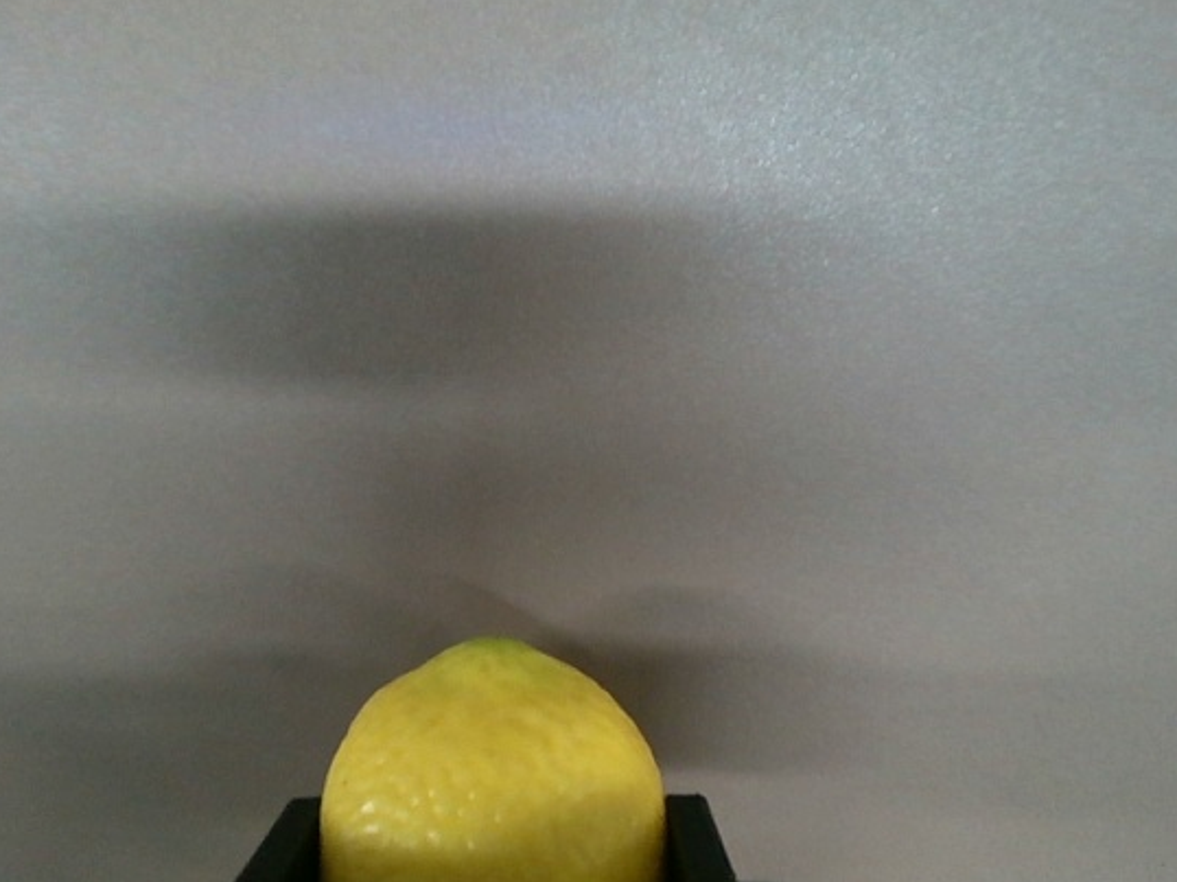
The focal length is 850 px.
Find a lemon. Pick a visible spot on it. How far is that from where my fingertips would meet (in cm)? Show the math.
Where the fingertips would meet: at (498, 828), depth ≈ 16.4 cm
Lemon: at (493, 802), depth ≈ 13.0 cm
Ahead = object depth - fingertip depth = 13.0 - 16.4 = -3.4 cm
Right of the fingertips ≈ 0.1 cm
Down from the fingertips ≈ -1.6 cm
Straight-line distance = √(ahead² + right² + down²) = √((-3.4)² + 0.1² + (-1.6)²) = 3.8 cm
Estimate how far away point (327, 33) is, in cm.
15.1
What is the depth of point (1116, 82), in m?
0.145
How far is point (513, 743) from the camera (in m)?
0.136
